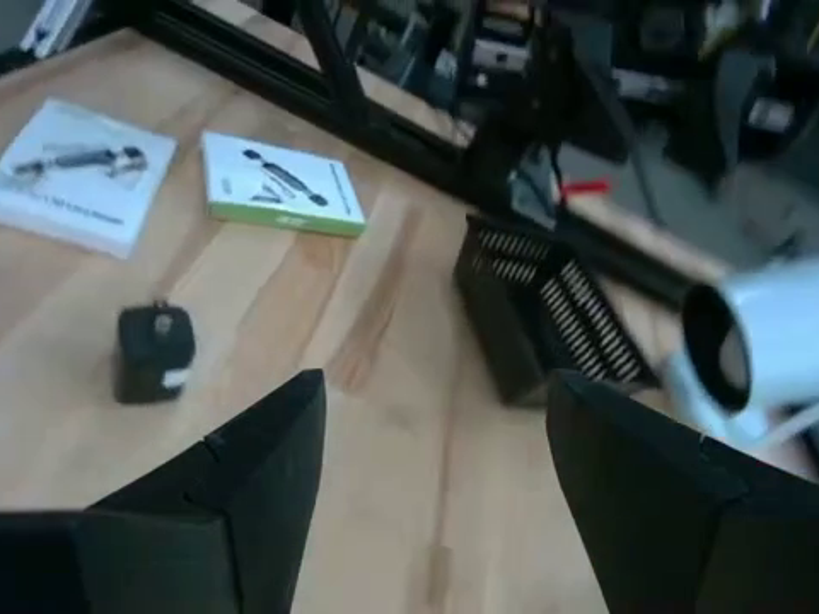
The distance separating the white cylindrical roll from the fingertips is 38.3 cm.
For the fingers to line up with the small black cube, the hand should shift 11.6 cm left.
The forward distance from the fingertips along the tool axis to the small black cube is 13.0 cm.
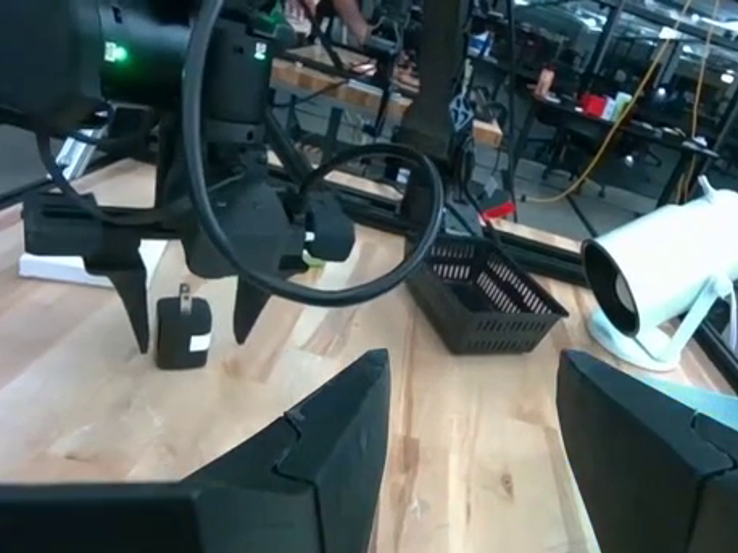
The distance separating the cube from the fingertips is 28.3 cm.
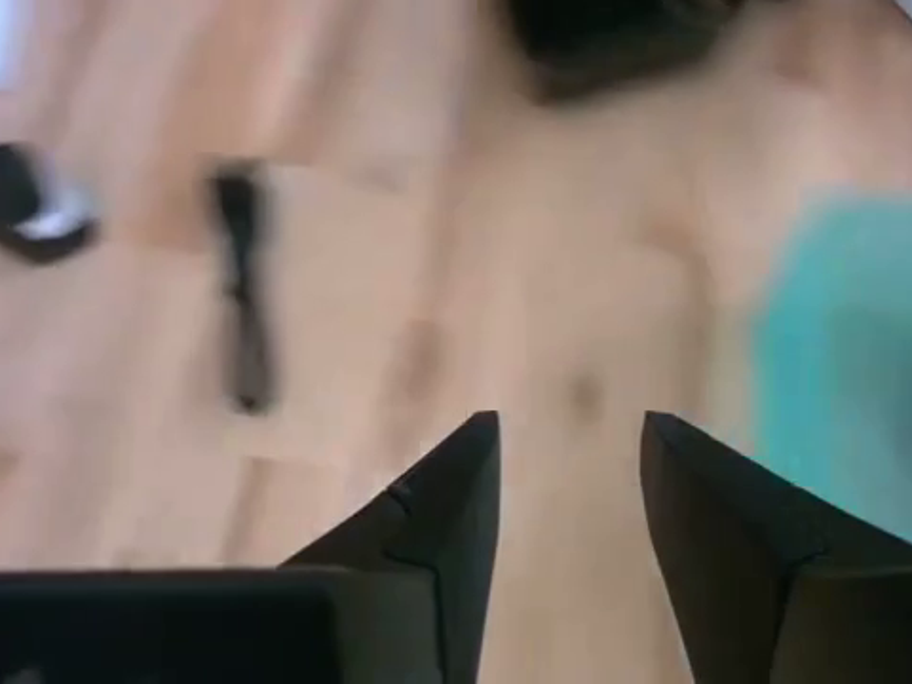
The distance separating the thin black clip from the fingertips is 19.9 cm.
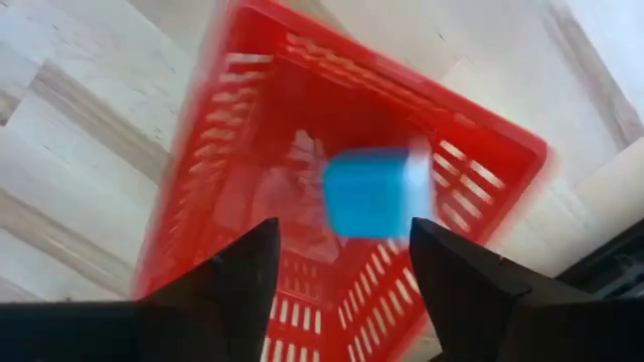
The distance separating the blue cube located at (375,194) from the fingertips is 3.3 cm.
